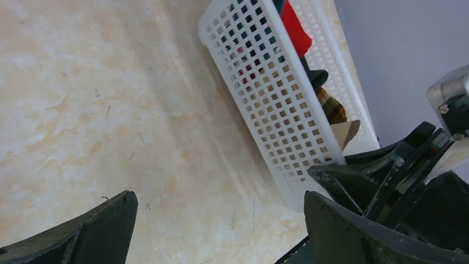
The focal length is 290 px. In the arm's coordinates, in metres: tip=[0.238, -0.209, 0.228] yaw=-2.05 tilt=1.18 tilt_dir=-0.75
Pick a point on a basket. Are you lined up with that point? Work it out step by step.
Basket: at (243, 34)
Spot straight below the gripper: (113, 214)
Error right in the picture ≈ 0.092 m
Error up in the picture ≈ 0.193 m
Picture right, in the arm's axes = (cos(yaw), sin(yaw)) = (cos(-2.05), sin(-2.05)) = (-0.461, -0.887)
Picture up, in the arm's axes = (-sin(yaw), cos(yaw)) = (0.887, -0.461)
Move = error right × picture right + error up × picture up = 0.092 × (-0.461, -0.887) + 0.193 × (0.887, -0.461) = (0.129, -0.171) m
Target = tip + move = (0.238, -0.209) + (0.129, -0.171) = (0.367, -0.380) m
Length of the move = √(0.129² + (-0.171)²) = 0.214 m
Lined up (within 0.02 m)? 0.214 ≥ 0.02, so no
